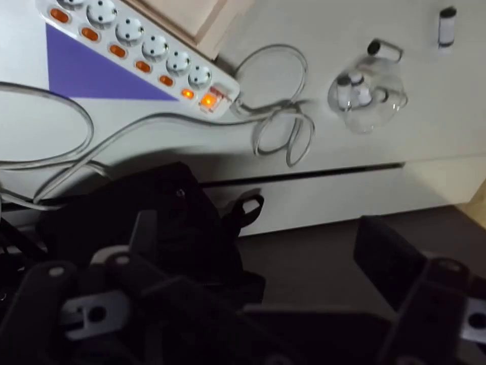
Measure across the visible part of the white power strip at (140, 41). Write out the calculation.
Actual span ≈ 7.2 cm
Opposite edges: (125, 68), (152, 22)
Apparent span = √((152 − 125)² + (68 − 22)²) = 53 px
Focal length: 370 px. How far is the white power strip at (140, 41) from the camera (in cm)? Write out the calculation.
Distance = focal length × actual span ÷ apparent span = 370 × 7.2 ÷ 53 = 50.3 cm
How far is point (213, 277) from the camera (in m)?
0.606
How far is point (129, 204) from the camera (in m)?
0.616
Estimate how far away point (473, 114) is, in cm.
87.8
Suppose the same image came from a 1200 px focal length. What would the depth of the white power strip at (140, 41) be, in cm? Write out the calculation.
Distance = focal length × actual span ÷ apparent span = 1200 × 7.2 ÷ 53 = 163.0 cm
